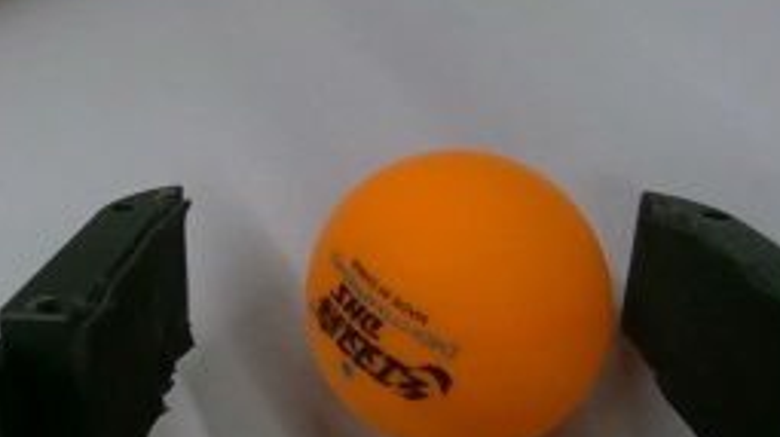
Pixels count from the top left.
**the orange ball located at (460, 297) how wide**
1.5 inches

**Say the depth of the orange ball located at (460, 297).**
2.9 inches

